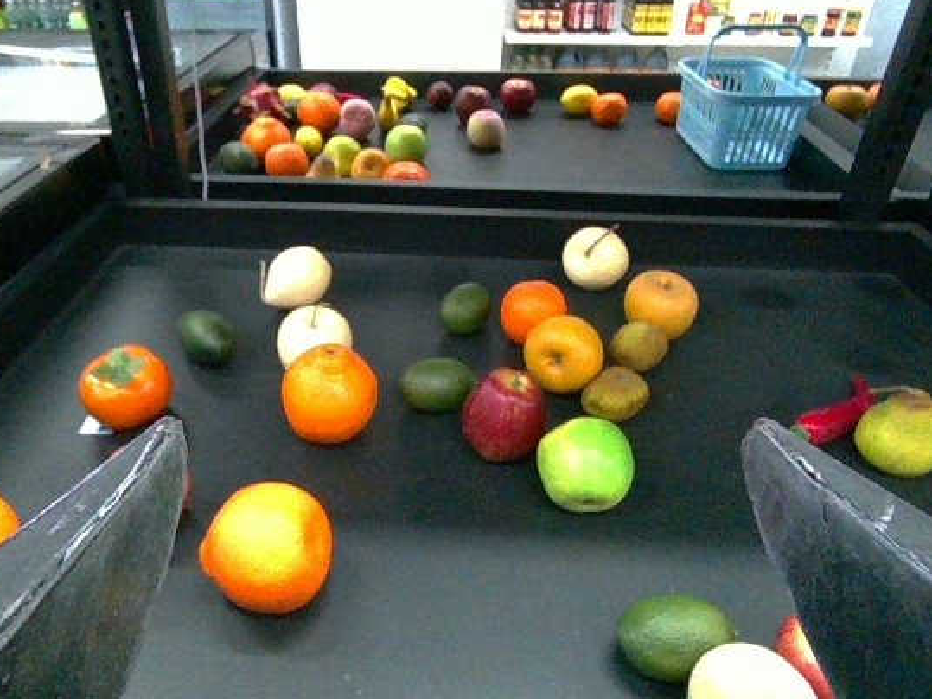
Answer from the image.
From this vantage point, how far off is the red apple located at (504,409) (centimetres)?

64.8

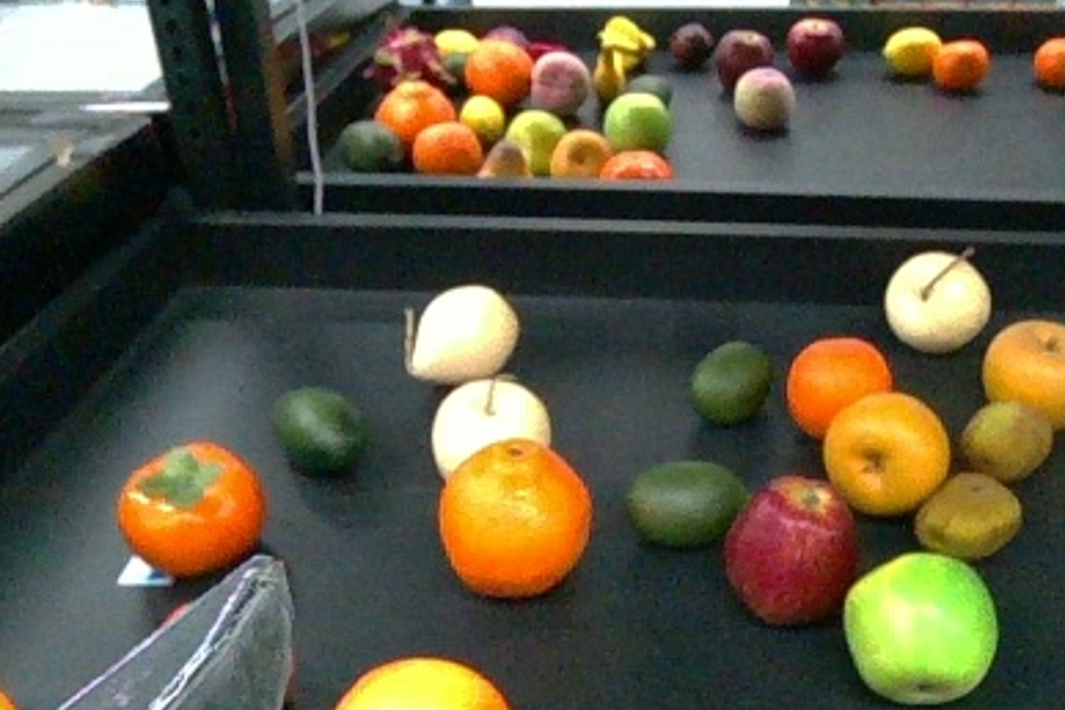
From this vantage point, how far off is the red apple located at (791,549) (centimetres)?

64.9

